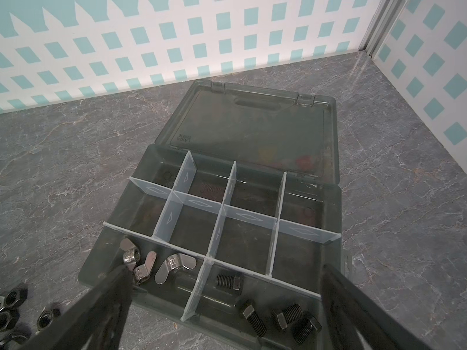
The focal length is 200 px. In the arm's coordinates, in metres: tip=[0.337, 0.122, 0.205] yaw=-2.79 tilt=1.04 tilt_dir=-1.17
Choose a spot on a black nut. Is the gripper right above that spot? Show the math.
Black nut: pixel (17, 295)
Spot straight below the gripper: (240, 296)
Offset right in the image: about -0.306 m
Offset up in the image: about -0.001 m
Image right, in the arm's axes = (cos(yaw), sin(yaw)) = (cos(-2.79), sin(-2.79)) = (-0.939, -0.344)
Image up, in the arm's axes = (-sin(yaw), cos(yaw)) = (0.344, -0.939)
Move = offset right * image right + offset up * image up = -0.306 * (-0.939, -0.344) + (-0.001) * (0.344, -0.939) = (0.287, 0.106) m
New position = tip + move = (0.337, 0.122) + (0.287, 0.106) = (0.624, 0.228) m
Distance to move = sqrt(0.287^2 + 0.106^2) = 0.306 m
Lined up (within 0.02 m)? 0.306 >= 0.02, so no
